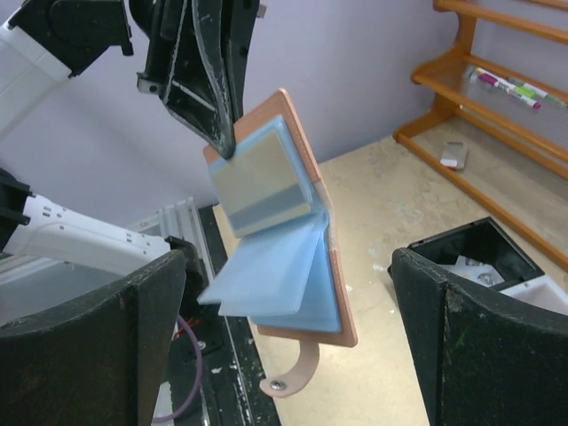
I need to know which of pixel (236, 308) and pixel (530, 23) is farther from the camera. Answer in JSON.
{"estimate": "pixel (530, 23)"}

I need to know which of pixel (97, 212) and pixel (474, 231) is farther from the camera. Answer in JSON.
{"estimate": "pixel (97, 212)"}

I need to know which of pixel (462, 320) and pixel (306, 55) is farther from the camera. Answer in JSON.
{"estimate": "pixel (306, 55)"}

How far does pixel (477, 391) lie from the point of view of this shot (cm)? Answer in JSON.
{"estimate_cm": 8.1}

Next, the distance between pixel (477, 391) and pixel (462, 320). Use cm. Answer in JSON.
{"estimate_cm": 1.6}

